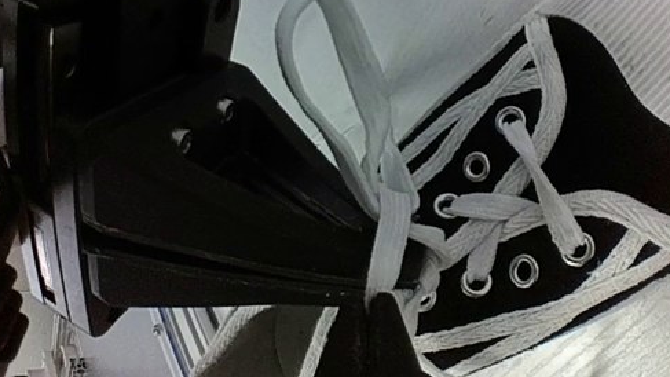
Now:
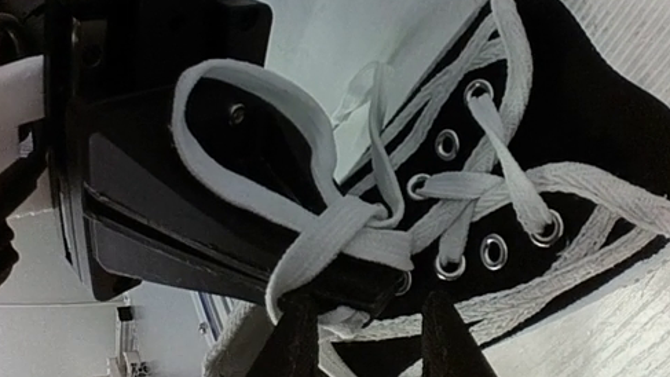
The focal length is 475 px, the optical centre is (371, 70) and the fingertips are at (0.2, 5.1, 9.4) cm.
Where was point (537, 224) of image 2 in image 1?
[570, 246]
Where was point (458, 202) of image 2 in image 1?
[488, 223]
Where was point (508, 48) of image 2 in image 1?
[543, 79]
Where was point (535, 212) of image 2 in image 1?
[570, 234]
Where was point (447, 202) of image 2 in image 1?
[477, 222]
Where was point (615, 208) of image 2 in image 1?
[644, 232]
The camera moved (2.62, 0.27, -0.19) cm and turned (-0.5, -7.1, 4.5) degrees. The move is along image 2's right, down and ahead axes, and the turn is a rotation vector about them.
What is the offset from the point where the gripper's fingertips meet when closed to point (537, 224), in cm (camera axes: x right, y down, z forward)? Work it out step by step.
Match in image 1: (570, 246)
Lens distortion: too large to triangulate
Depth ≈ 9.6 cm
Right of the camera ≈ 3.6 cm
Down from the camera ≈ 3.4 cm
Offset = (right, down, depth) − fingertips = (3.6, 3.4, 9.6) − (0.2, 5.1, 9.4) = (3.4, -1.7, 0.2) cm
Between the fingers? maybe
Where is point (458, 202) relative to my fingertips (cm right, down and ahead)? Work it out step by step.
Match in image 1: (488, 223)
Lens distortion: small
With the camera's turn undone = (488, 223) rotated by (0.5, 7.1, -4.5) degrees = (564, 212)
Parallax in x = 564 − 458 = 106 px
Pixels from centre = 564 − 371 = 193 px
Depth = (focal length × move right − pixels from centre × move ahead) ÷ parallax = (475 × 2.62 − 193 × (-0.19)) ÷ 106 = (1244.5 − (-36.67)) ÷ 106 = 1281.17 ÷ 106 = 12.1 cm
Right of the camera ≈ 2.3 cm
Down from the camera ≈ 3.5 cm
Offset = (right, down, depth) − fingertips = (2.3, 3.5, 12.1) − (0.2, 5.1, 9.4) = (2.1, -1.6, 2.7) cm
Between the fingers? no
